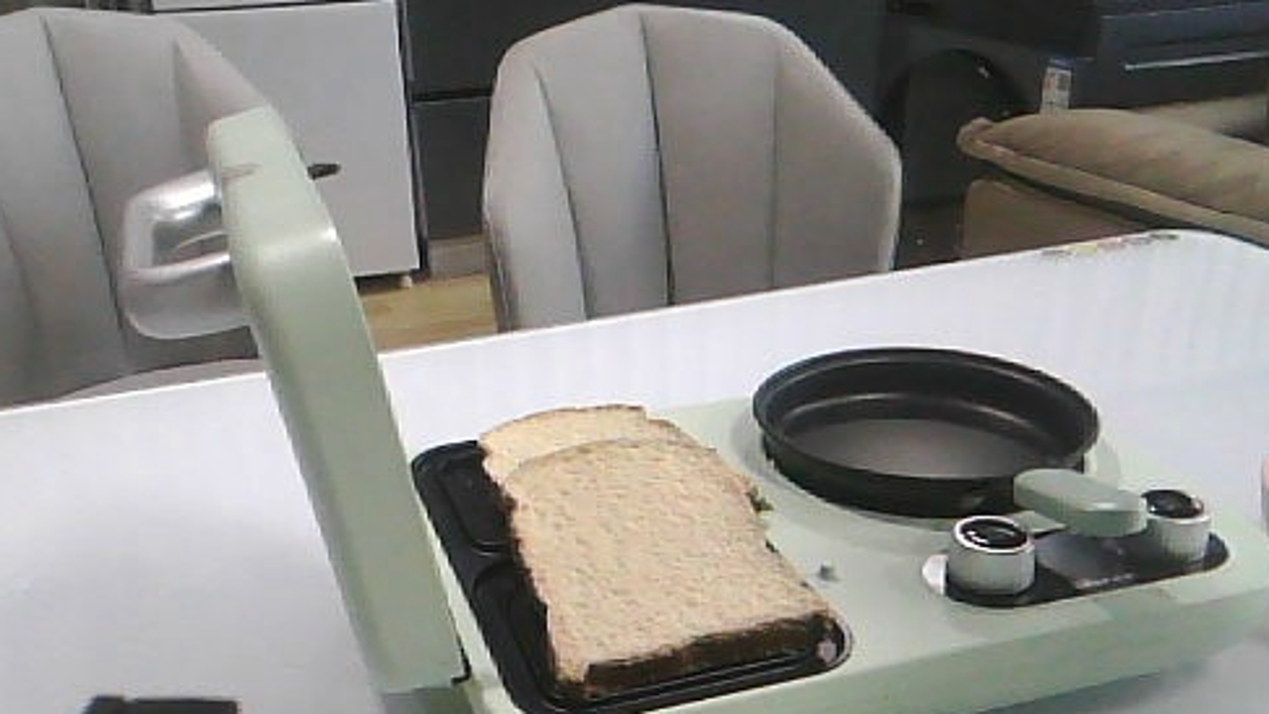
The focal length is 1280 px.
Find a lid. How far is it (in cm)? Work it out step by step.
Pixel: (298, 285)
Edges: (285, 418), (384, 385)
Size in pixels = √((384 − 285)² + (418 − 385)²) = 104 px
Real size ≈ 3.0 cm
Depth = focal length × real size ÷ size in pixels = 1280 × 3.0 ÷ 104 = 36.9 cm
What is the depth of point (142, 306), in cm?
39.7
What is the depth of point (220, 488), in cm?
76.5
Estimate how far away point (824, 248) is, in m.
1.45
